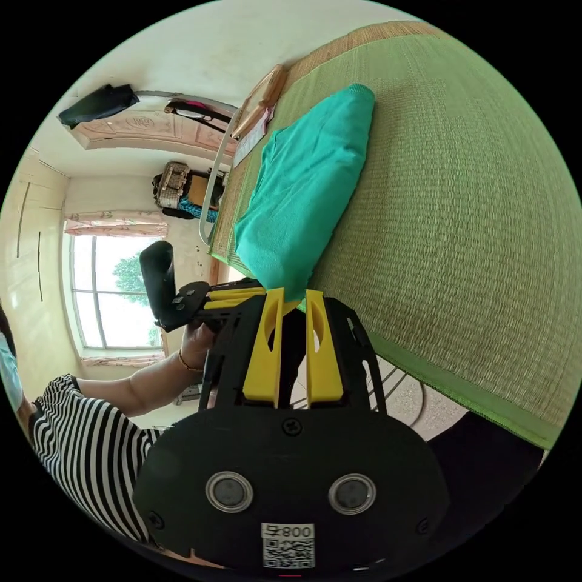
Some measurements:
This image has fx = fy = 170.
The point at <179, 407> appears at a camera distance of 217 centimeters.
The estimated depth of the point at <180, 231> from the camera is 208 centimeters.
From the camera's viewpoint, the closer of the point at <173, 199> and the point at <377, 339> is the point at <377, 339>.
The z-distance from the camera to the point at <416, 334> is 10 centimeters.
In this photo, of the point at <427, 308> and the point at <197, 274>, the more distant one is the point at <197, 274>.
